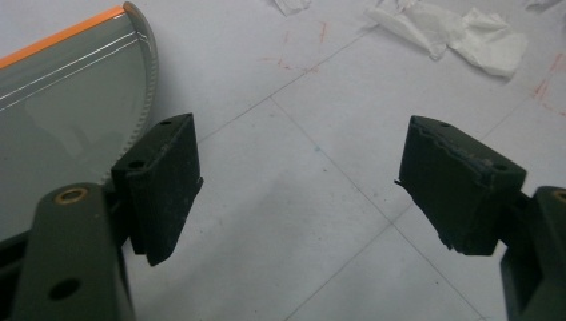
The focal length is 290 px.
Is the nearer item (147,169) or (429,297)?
(147,169)

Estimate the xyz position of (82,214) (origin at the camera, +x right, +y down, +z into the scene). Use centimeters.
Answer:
(-4.5, 1.2, 6.5)

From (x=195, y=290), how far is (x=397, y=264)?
88 millimetres

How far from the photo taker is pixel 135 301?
122 mm

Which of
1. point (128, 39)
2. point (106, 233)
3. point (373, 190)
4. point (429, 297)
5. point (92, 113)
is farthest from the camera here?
point (128, 39)

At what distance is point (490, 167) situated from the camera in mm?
72

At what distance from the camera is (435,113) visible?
0.519 feet

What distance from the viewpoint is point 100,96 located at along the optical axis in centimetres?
16.7

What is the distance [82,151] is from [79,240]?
116 millimetres

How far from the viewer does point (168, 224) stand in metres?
0.081

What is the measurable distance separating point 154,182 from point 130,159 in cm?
1.0

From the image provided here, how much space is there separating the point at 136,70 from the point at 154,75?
0.045m

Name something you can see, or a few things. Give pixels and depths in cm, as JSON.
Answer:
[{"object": "dustpan", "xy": [59, 109], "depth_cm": 16.4}]

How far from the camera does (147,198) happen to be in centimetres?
7.2

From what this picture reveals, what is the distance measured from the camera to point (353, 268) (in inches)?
4.94

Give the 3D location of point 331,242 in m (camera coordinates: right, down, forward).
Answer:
(0.022, 0.037, 0.130)

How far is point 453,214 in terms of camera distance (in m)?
0.082

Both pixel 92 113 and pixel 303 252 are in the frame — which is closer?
pixel 303 252
